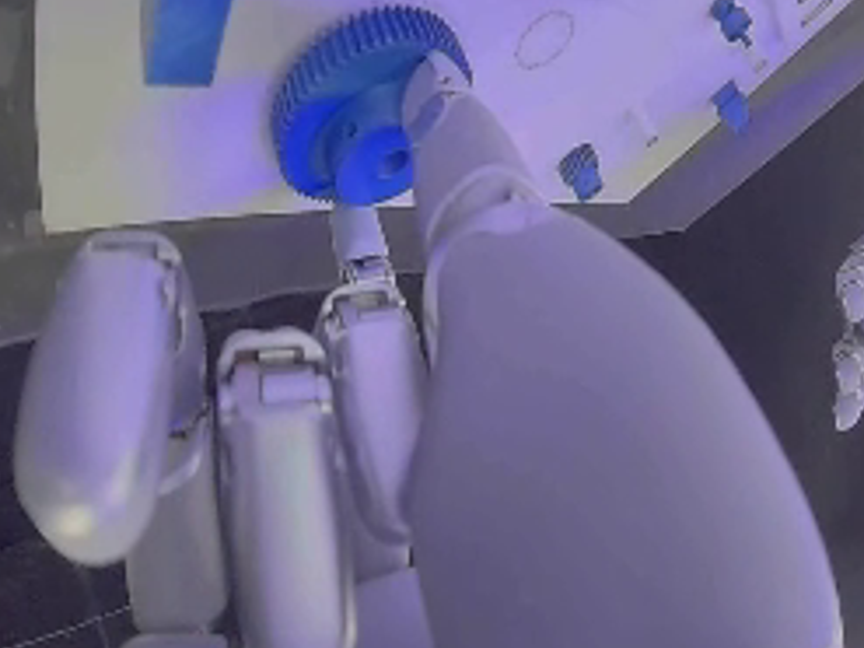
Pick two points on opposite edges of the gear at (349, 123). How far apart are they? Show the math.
Actual size: about 5.5 cm
Edge pixels: (312, 199), (407, 8)
Size in pixels = sqrt((407 - 312)^2 + (199 - 8)^2) = 213 px
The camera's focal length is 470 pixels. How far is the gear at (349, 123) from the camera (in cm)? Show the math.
Depth = focal length * actual size / size in pixels = 470 * 5.5 / 213 = 12.1 cm
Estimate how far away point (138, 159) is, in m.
0.105
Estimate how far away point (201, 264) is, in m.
0.167
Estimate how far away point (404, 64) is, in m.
0.117
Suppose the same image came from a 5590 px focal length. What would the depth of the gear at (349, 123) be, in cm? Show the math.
Depth = focal length * actual size / size in pixels = 5590 * 5.5 / 213 = 144.3 cm
